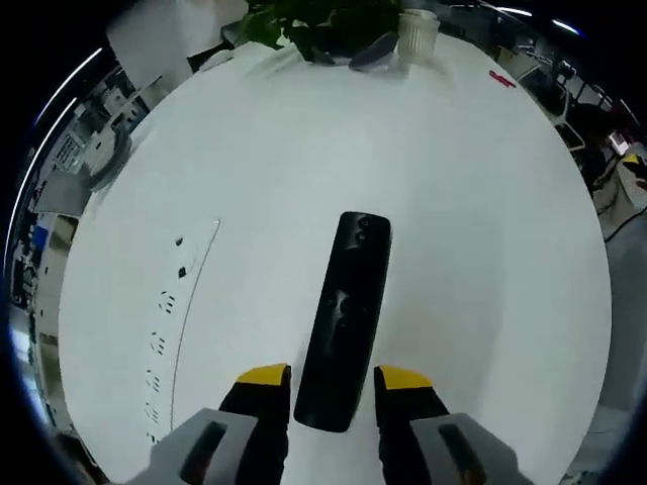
1. How far off is the spot at pixel (x=431, y=248) from whoever took this picture? I need it in centimeters. A rough figure will do.
15 cm.
2. How far off is the remote control near (x=346, y=321) from whoever took this picture? I need it in centimeters. A rough figure will do.
13 cm.
3. How far off is the spot at pixel (x=300, y=236) from whoever took this picture? I need it in centimeters. A rough figure will do.
16 cm.
4. How far off is the spot at pixel (x=324, y=264) from whoever took this picture? I need it in centimeters. A rough figure will do.
15 cm.
5. How far off is the spot at pixel (x=453, y=253) from whoever took this picture? I need it in centimeters. A rough figure will do.
15 cm.
6. How far off is the spot at pixel (x=454, y=308) from whoever took this picture? I need it in centimeters. A rough figure will do.
14 cm.
